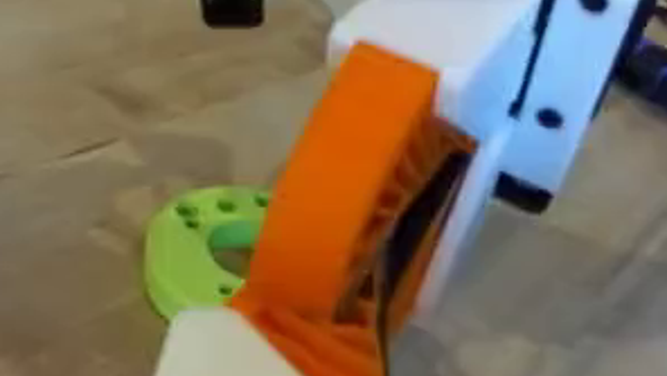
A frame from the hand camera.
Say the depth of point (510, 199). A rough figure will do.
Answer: about 26 cm
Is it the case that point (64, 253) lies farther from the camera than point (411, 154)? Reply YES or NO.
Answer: YES
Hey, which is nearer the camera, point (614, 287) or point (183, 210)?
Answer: point (183, 210)
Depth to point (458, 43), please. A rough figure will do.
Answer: about 18 cm
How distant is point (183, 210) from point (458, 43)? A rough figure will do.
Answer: about 22 cm
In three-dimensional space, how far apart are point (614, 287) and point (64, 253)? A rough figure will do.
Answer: about 29 cm
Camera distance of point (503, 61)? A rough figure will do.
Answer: about 19 cm
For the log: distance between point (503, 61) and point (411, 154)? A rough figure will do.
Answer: about 5 cm
